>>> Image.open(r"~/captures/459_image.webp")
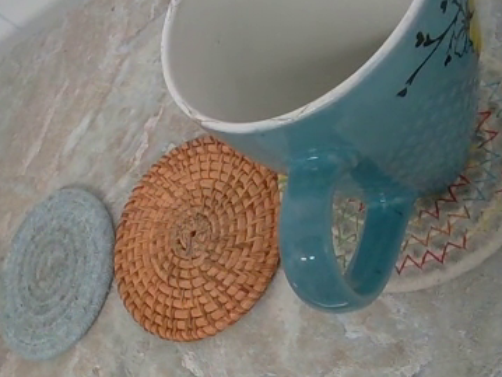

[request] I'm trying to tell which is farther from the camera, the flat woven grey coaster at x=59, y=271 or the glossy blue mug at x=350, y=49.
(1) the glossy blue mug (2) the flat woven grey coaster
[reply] 2
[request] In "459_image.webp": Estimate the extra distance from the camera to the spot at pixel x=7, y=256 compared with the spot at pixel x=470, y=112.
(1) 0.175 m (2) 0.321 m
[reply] 1
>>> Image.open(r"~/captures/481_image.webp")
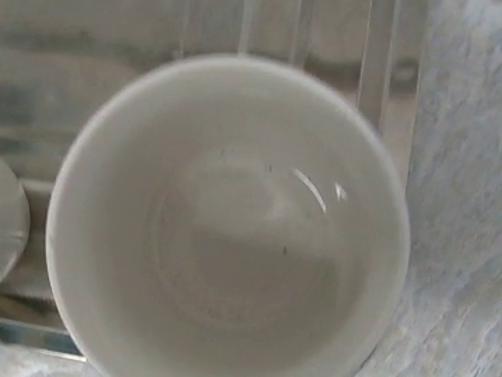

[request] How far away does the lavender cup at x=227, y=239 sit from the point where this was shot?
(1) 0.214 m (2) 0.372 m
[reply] 1
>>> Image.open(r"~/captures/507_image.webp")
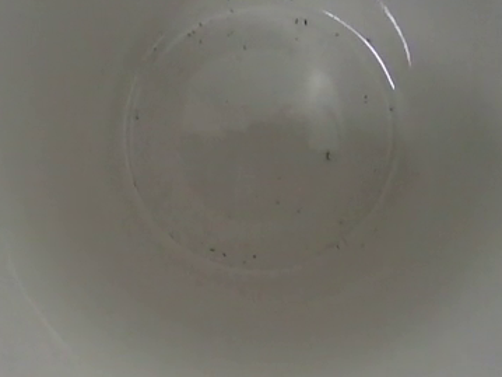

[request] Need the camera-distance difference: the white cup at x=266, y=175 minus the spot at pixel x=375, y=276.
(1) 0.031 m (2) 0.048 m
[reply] 1
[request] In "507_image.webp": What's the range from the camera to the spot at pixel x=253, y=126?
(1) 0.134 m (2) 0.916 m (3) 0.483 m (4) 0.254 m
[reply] 1
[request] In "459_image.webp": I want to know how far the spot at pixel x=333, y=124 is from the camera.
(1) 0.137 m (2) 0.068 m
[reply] 1
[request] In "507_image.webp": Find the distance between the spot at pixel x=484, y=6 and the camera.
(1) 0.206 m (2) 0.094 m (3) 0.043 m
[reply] 2
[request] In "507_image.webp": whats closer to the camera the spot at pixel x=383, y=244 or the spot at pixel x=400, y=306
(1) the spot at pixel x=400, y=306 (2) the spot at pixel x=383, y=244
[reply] 1
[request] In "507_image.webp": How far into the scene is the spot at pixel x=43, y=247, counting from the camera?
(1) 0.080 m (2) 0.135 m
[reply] 1
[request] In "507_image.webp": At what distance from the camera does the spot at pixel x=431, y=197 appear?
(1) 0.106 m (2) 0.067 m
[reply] 1
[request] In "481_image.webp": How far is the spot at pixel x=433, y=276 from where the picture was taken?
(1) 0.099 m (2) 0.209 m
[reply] 2
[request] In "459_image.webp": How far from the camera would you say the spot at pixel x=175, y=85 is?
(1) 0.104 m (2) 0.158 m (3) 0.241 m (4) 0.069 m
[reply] 2
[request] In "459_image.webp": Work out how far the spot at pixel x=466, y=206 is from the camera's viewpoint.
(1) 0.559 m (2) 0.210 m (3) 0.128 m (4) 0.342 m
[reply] 2
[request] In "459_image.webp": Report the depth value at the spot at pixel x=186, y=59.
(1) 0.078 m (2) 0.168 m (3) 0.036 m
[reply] 2
